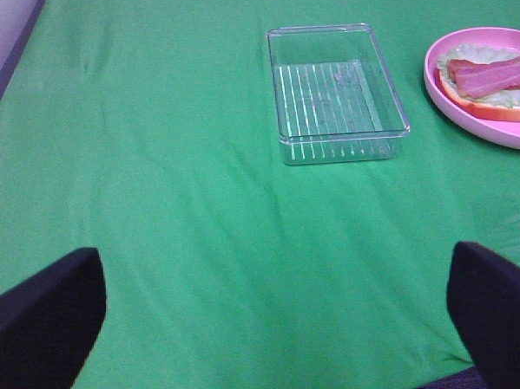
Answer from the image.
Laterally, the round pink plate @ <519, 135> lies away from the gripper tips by 25.9 centimetres to the right.
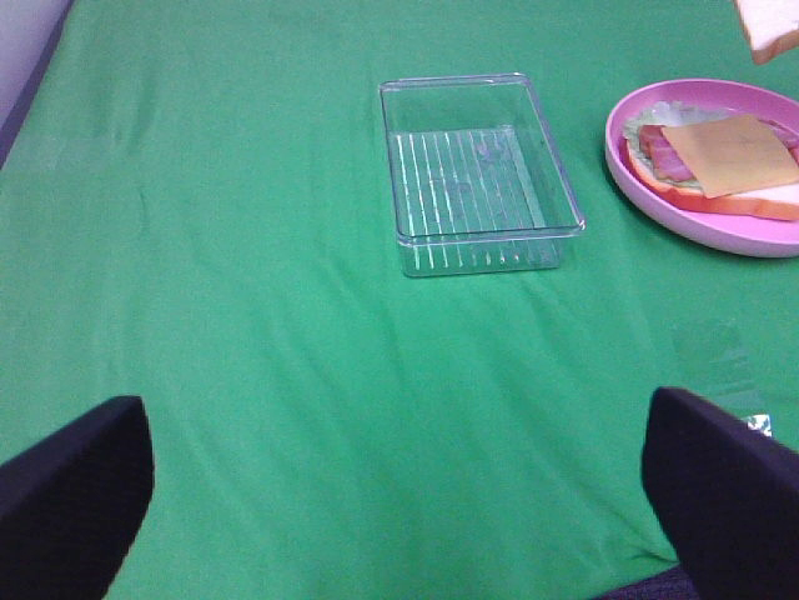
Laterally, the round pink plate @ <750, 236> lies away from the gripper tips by 26.2 centimetres to the right.
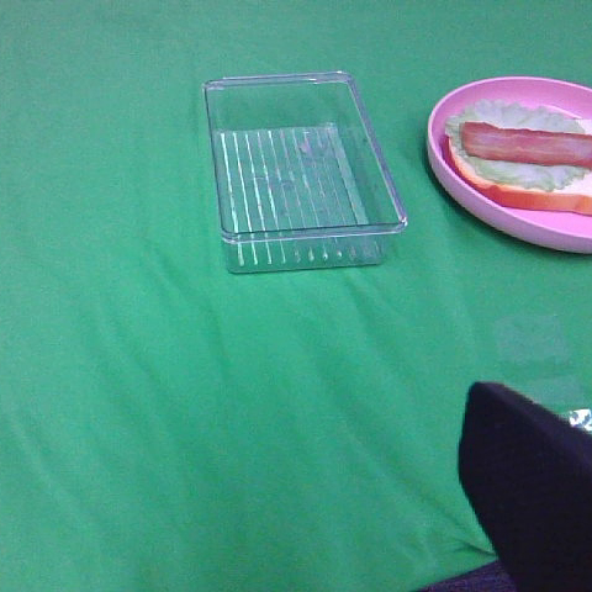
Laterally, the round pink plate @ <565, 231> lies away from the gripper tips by 26.1 centimetres to the right.
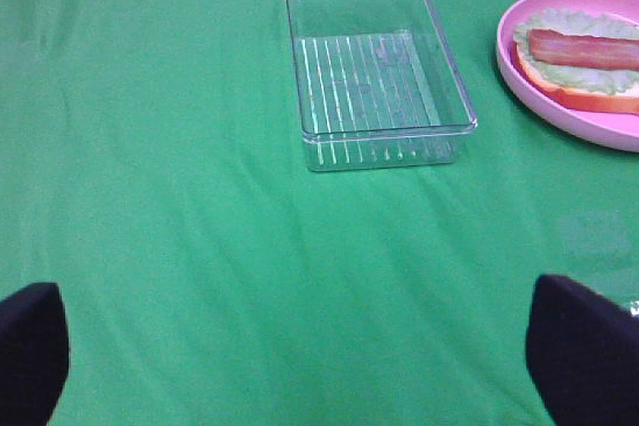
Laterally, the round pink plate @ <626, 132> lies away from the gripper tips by 26.1 centimetres to the right.
